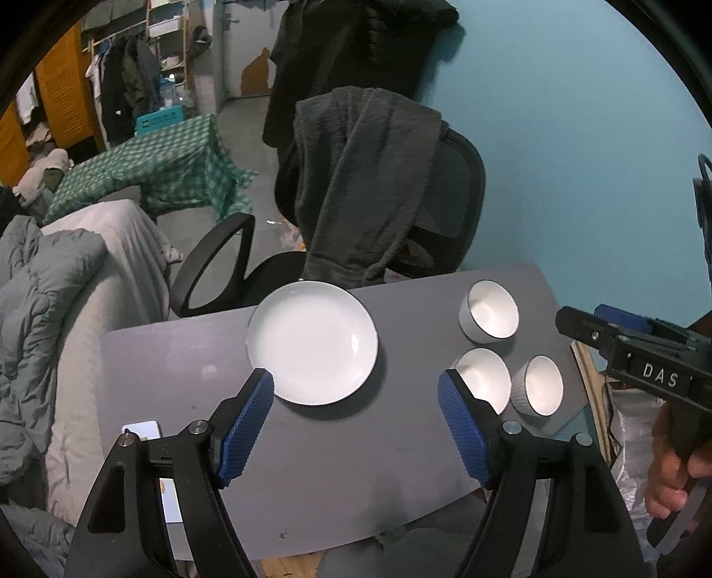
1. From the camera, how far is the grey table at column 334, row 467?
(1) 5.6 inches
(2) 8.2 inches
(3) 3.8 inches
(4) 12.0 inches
4
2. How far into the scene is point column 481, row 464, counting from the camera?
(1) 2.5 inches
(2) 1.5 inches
1
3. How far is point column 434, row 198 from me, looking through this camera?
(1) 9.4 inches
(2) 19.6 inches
2
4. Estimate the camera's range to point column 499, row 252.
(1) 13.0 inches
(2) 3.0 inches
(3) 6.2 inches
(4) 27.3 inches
4
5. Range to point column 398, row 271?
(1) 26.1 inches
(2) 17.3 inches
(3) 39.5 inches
1
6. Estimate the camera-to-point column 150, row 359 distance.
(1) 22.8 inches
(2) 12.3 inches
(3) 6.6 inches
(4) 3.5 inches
2
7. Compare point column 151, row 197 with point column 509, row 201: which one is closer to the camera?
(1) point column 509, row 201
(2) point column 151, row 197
1
